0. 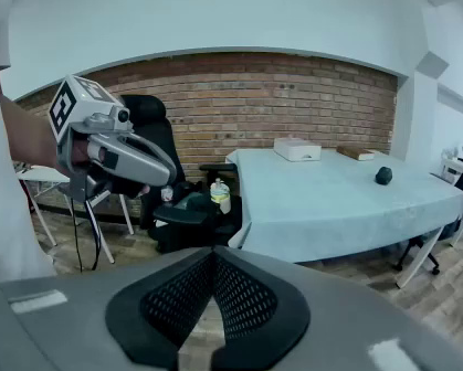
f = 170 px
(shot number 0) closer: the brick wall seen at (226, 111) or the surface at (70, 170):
surface at (70, 170)
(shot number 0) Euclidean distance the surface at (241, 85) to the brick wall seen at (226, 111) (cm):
22
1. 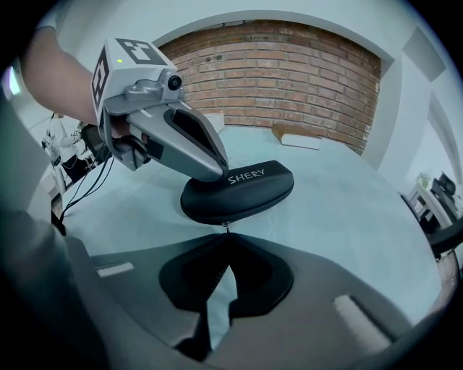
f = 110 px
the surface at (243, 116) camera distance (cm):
64
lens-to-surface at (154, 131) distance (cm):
7
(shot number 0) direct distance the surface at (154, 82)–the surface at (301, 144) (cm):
110
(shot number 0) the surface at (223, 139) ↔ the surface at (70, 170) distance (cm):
109
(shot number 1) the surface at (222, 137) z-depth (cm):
45
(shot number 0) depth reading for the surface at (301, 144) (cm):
93
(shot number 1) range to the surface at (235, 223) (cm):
14
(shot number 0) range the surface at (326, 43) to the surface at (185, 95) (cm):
104
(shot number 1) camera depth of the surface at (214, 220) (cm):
12
